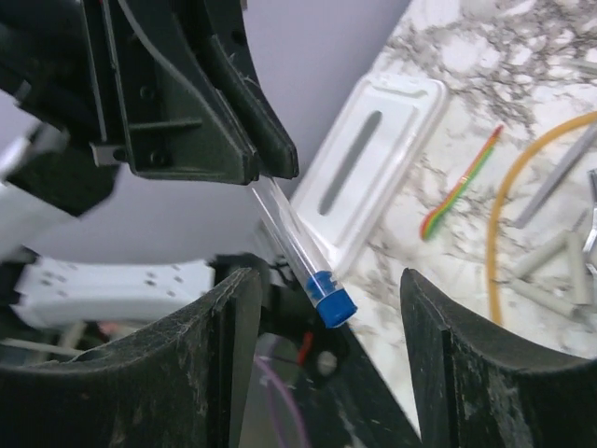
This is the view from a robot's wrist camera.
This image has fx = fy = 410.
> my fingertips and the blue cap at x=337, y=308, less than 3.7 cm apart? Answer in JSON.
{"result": true}
